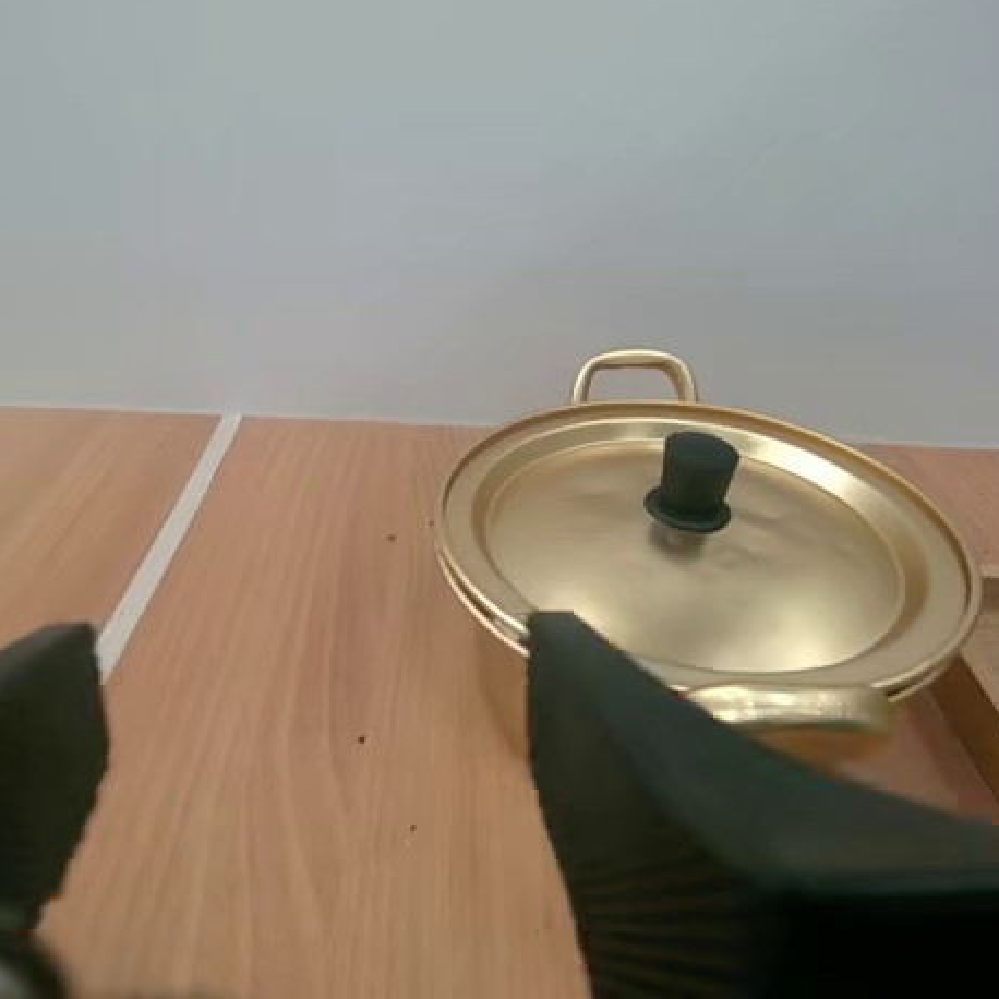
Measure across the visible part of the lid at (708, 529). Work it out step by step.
Actual size ~ 17.2 cm
Edge pixels: (456, 466), (978, 597)
Size in pixels = sqrt((978 - 456)**2 + (597 - 466)**2) = 538 px
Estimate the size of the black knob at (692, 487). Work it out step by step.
Actual size ~ 3.2 cm
Edge pixels: (683, 528), (706, 435)
Size in pixels = sqrt((706 - 683)**2 + (528 - 435)**2) = 96 px
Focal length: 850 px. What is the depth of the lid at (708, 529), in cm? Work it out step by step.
Depth = focal length * actual size / size in pixels = 850 * 17.2 / 538 = 27.2 cm
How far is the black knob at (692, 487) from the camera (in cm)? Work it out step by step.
Depth = focal length * actual size / size in pixels = 850 * 3.2 / 96 = 28.3 cm
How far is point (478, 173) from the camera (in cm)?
42.6
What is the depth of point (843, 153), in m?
0.41
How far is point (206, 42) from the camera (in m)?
0.40
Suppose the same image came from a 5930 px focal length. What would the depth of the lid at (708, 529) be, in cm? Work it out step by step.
Depth = focal length * actual size / size in pixels = 5930 * 17.2 / 538 = 189.6 cm
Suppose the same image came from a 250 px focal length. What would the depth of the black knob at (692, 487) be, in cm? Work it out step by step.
Depth = focal length * actual size / size in pixels = 250 * 3.2 / 96 = 8.3 cm
